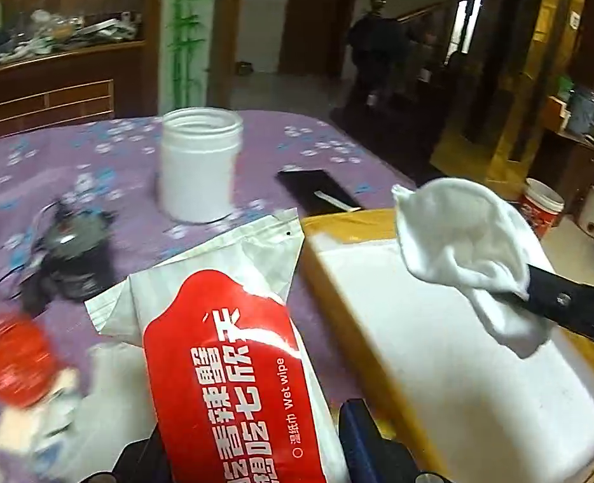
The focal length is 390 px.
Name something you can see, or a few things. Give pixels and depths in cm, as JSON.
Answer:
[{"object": "yellow-rimmed box", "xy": [468, 361], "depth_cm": 30.2}, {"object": "black phone", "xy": [315, 189], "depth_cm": 50.4}, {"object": "open white jar", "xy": [201, 163], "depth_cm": 37.0}, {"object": "white wet-wipe packet", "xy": [237, 399], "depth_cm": 8.9}]

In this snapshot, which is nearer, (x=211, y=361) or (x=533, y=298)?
(x=211, y=361)

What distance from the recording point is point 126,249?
349 mm

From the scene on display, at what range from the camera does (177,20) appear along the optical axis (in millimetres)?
1143

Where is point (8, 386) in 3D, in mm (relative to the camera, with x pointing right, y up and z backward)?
(-165, -77, -169)

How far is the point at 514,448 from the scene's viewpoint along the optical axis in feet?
0.767

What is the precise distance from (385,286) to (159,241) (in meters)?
0.223

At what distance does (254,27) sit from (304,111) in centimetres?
168.8

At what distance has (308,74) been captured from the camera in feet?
15.868

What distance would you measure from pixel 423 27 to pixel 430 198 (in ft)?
12.349

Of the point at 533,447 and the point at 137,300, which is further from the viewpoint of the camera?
the point at 533,447

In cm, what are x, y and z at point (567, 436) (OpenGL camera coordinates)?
(23.6, -15.0, -24.3)

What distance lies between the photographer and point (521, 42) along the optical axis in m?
1.611

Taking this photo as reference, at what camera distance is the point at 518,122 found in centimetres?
185.7

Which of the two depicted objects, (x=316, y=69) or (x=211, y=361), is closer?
(x=211, y=361)

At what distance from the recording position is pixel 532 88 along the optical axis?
1745 mm

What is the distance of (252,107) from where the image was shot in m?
3.312

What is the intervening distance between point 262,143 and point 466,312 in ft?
1.354
